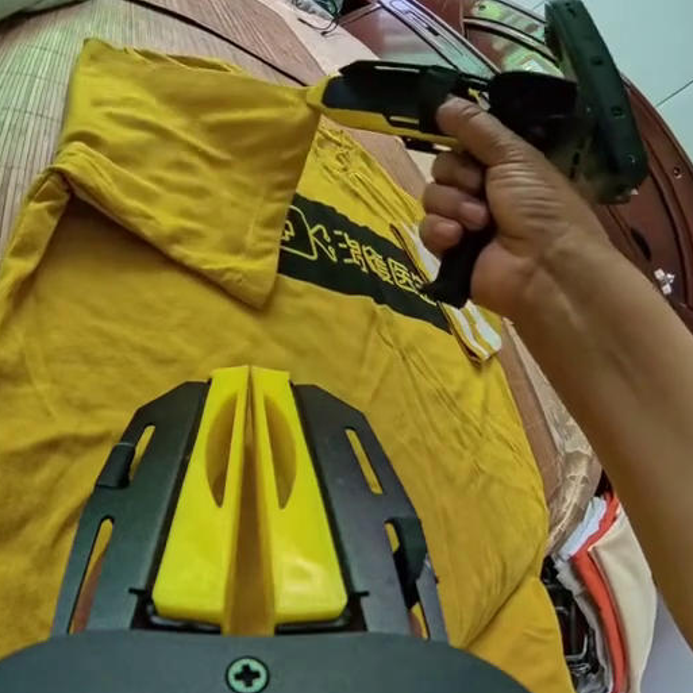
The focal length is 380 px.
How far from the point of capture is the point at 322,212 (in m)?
0.329

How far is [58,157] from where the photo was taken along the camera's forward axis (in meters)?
0.138

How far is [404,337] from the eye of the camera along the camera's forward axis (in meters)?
0.331

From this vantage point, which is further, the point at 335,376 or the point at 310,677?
the point at 335,376

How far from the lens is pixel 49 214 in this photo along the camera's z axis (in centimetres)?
12.3

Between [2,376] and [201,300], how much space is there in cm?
10.5

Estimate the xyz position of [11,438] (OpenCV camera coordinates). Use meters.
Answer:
(-0.105, 0.028, 0.087)

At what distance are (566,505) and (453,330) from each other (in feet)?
1.232

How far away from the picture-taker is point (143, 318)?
152mm

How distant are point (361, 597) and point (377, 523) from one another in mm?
18

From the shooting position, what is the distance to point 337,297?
0.276 m

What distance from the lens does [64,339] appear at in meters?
0.118

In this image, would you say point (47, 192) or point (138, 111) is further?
point (138, 111)

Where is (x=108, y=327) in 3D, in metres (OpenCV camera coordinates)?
(-0.097, -0.010, 0.137)

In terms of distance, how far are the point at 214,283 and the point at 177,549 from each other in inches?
6.19

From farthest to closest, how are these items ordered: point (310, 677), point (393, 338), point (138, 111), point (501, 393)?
point (501, 393)
point (393, 338)
point (138, 111)
point (310, 677)

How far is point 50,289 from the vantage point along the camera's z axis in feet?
0.400

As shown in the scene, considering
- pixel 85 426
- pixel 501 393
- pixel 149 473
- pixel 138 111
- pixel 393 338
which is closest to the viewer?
pixel 149 473

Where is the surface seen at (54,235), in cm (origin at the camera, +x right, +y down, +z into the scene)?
(-12.6, -5.4, 13.2)

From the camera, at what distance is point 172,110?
224 mm

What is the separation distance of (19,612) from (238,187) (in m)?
0.253

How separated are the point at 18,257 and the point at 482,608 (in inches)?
14.02
